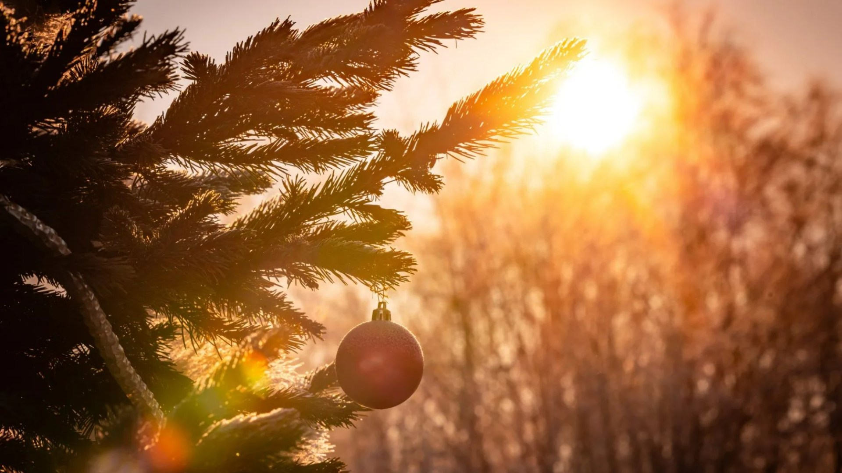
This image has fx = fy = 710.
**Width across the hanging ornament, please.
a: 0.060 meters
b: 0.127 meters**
a

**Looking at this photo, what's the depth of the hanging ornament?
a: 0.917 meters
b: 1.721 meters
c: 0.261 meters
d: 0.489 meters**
d

